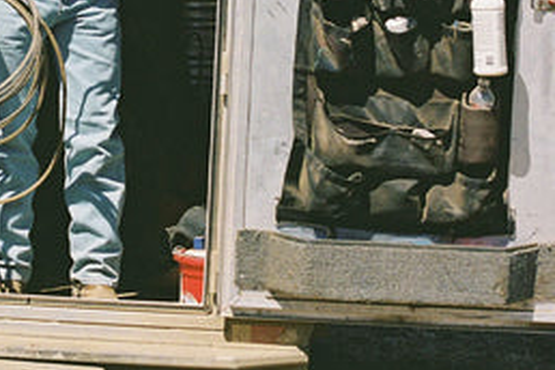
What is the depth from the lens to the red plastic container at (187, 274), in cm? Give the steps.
Edge pixels: (189, 248), (189, 306)
Real size across the line of sight ≈ 19.5 cm
Size in pixels = 306 − 248 = 58 px
Focal length ≈ 1500 px
Depth = focal length × real size / size in pixels = 1500 × 19.5 / 58 = 504.3 cm
